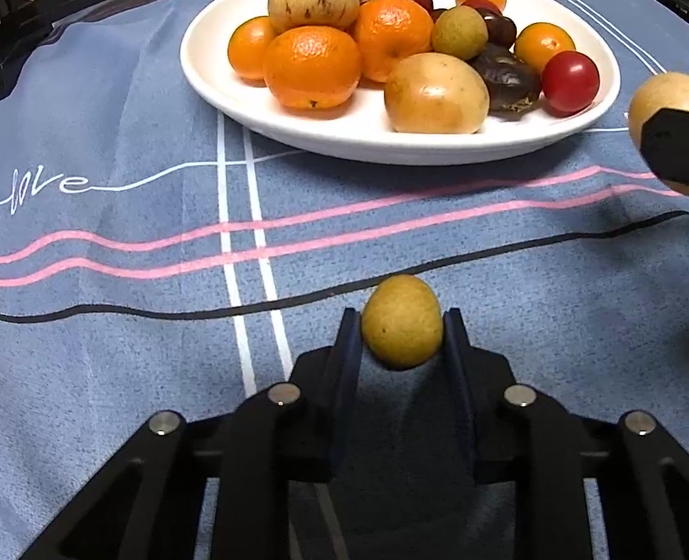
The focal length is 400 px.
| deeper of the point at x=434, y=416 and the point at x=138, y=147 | The point at x=138, y=147 |
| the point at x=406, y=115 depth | 0.15 m |
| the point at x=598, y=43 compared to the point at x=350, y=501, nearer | The point at x=350, y=501 |
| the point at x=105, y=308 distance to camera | 0.13 m |
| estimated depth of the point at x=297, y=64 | 0.15 m |
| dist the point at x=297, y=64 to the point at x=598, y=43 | 0.18 m |
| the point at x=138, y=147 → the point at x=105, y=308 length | 0.09 m |
